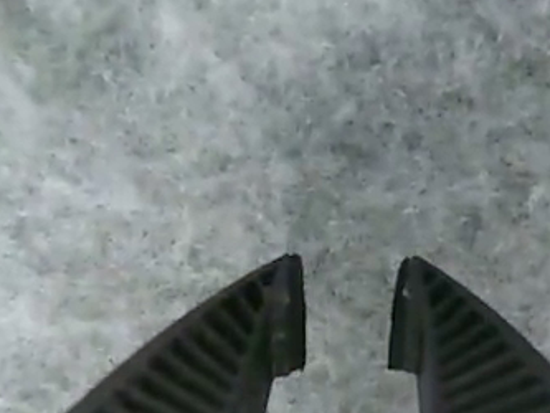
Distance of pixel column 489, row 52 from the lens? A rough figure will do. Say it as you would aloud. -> one hundred thirty-one millimetres
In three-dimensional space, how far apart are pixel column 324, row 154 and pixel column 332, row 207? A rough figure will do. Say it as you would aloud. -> ten millimetres
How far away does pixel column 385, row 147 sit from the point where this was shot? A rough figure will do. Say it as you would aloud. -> one hundred thirty-five millimetres
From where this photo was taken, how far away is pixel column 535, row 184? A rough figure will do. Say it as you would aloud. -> one hundred thirty-five millimetres
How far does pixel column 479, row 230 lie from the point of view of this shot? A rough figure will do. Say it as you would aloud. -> one hundred thirty-seven millimetres
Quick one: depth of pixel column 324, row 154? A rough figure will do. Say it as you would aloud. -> one hundred thirty-six millimetres
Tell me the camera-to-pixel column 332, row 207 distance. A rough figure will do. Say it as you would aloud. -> one hundred thirty-eight millimetres
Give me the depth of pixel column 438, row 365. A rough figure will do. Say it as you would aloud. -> one hundred six millimetres
